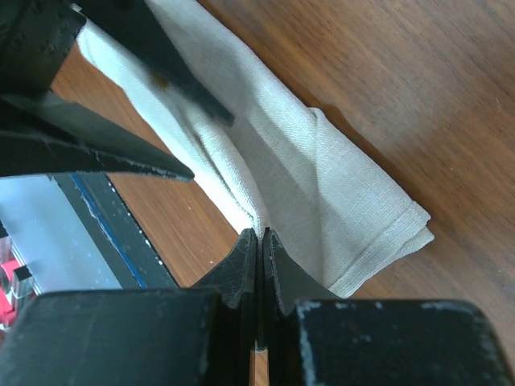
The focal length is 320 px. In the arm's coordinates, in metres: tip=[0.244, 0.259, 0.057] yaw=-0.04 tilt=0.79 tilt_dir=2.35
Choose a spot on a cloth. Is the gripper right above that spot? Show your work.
Cloth: pixel (282, 170)
Going straight down, the gripper lands at: (299, 212)
Error right in the image ≈ -0.013 m
Error up in the image ≈ 0.022 m
Image right, in the arm's axes = (cos(yaw), sin(yaw)) = (cos(-0.04), sin(-0.04)) = (0.999, -0.040)
Image up, in the arm's axes = (-sin(yaw), cos(yaw)) = (0.040, 0.999)
Move = error right × image right + error up × image up = -0.013 × (0.999, -0.040) + 0.022 × (0.040, 0.999) = (-0.012, 0.022) m
Target = tip + move = (0.244, 0.259) + (-0.012, 0.022) = (0.232, 0.281) m
Length of the move = √((-0.012)² + 0.022²) = 0.025 m
Lined up (within 0.02 m)? 0.025 ≥ 0.02, so no
